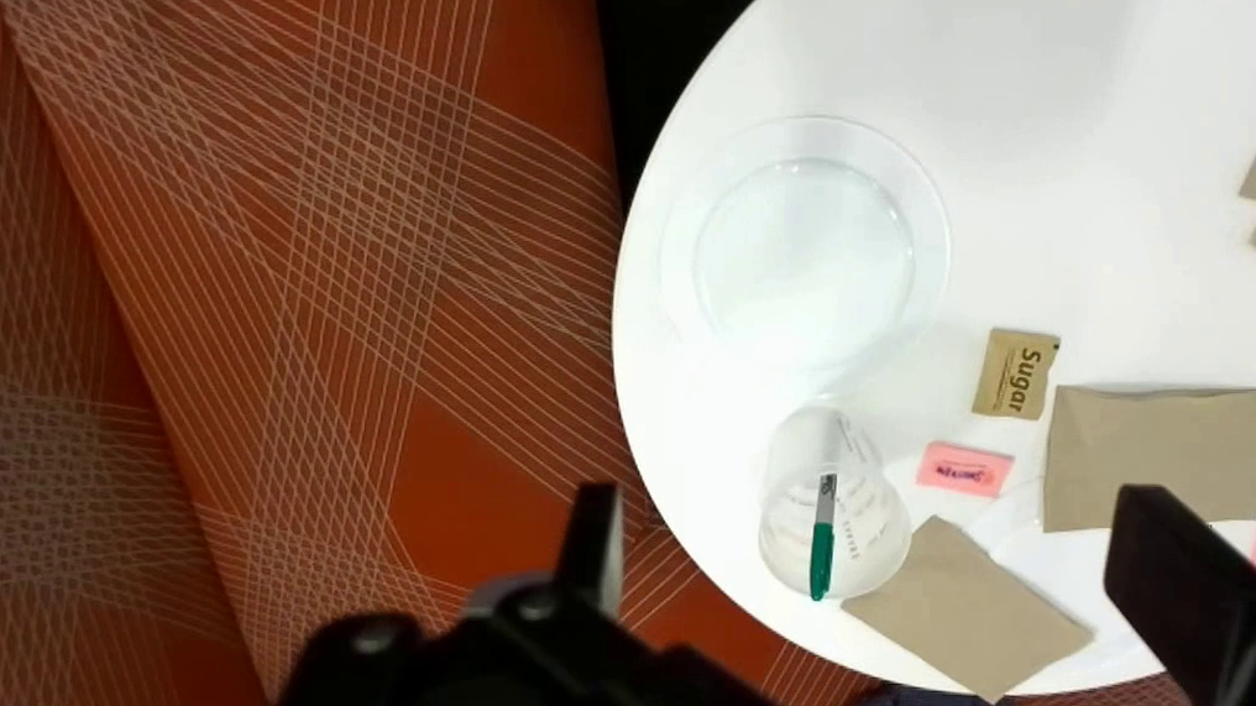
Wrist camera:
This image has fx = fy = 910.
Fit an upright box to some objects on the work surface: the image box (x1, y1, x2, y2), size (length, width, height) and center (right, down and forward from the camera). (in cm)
clear plastic cup: [759, 406, 911, 600]; [9.0, 8.4, 9.1]; [13.2, 9.9, 59.8] cm

